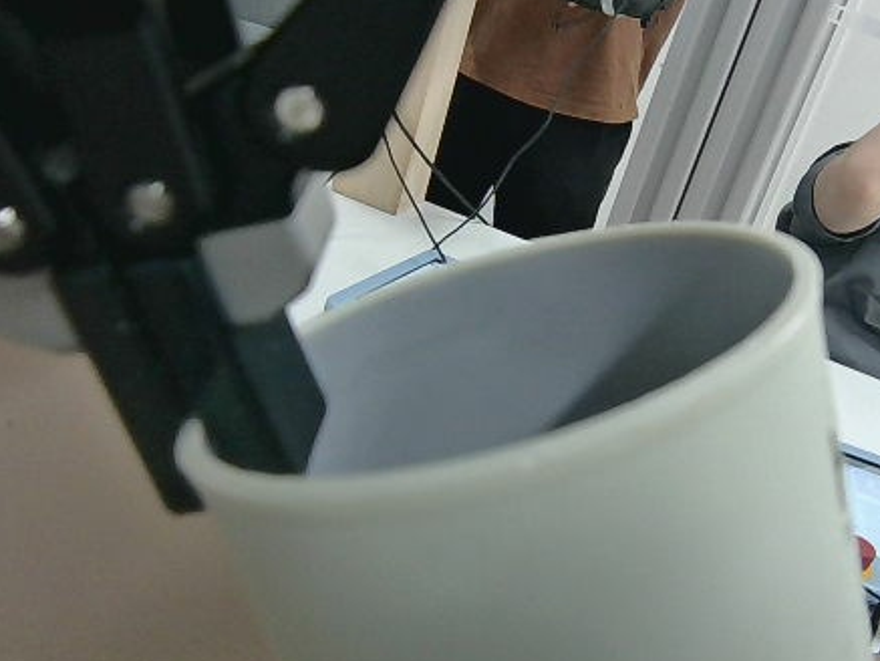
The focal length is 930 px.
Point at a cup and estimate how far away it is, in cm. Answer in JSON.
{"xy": [556, 559], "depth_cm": 8.5}
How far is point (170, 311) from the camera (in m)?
0.100
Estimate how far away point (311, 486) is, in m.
0.087
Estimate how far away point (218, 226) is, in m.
0.098
